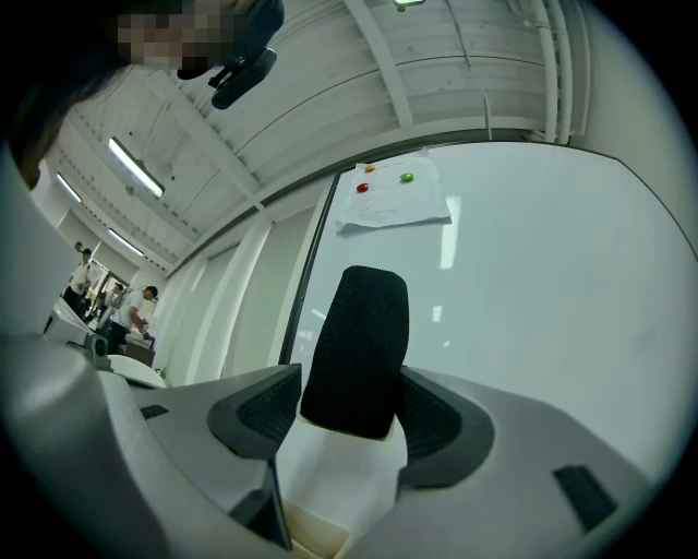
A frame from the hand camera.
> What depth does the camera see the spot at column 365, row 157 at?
1270 mm
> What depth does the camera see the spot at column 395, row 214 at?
265 mm
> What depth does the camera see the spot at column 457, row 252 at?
187 mm
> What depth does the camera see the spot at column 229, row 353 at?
1190 mm
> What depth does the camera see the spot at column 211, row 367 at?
1111 mm
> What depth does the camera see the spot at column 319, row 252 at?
295 mm
